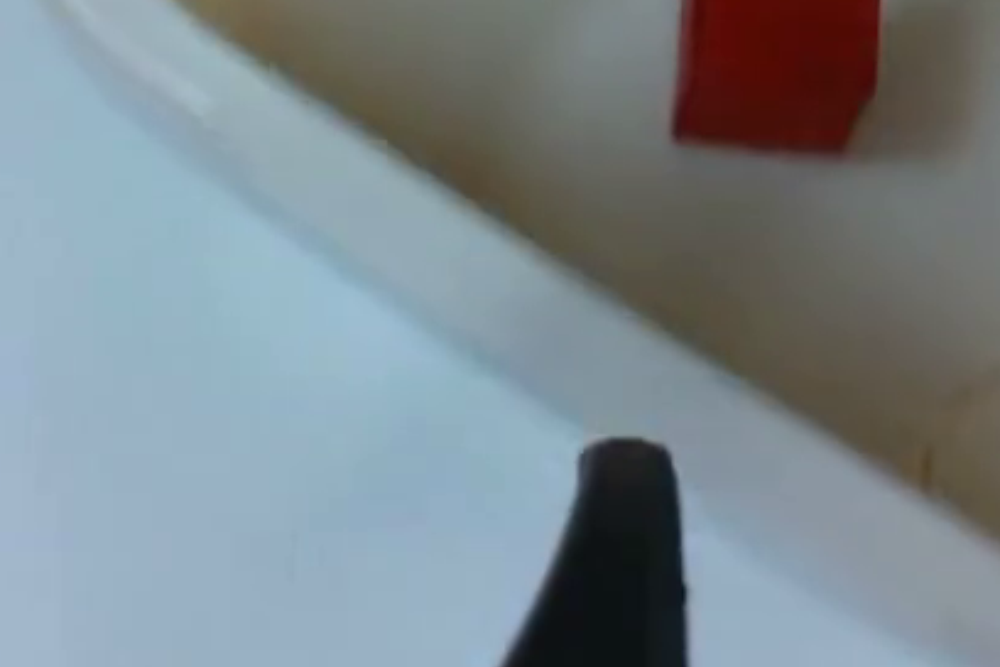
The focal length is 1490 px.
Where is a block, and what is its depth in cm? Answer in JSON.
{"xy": [778, 28], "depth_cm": 38.7}
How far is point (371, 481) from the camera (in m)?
0.391
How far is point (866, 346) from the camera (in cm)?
40.2
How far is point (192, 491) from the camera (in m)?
0.390
